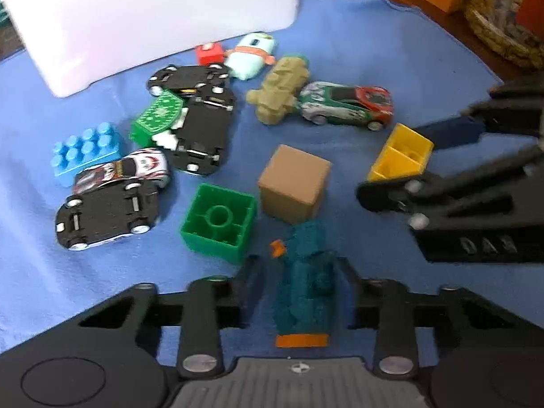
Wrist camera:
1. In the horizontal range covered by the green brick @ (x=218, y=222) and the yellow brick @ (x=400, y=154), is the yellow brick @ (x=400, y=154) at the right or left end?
right
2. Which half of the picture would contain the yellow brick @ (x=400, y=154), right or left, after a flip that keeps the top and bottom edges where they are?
left
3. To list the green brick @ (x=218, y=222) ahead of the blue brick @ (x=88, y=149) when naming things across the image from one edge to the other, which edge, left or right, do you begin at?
right
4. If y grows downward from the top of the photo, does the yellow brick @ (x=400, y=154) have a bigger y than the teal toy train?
no
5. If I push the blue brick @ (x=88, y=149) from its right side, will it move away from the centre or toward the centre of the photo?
away from the centre
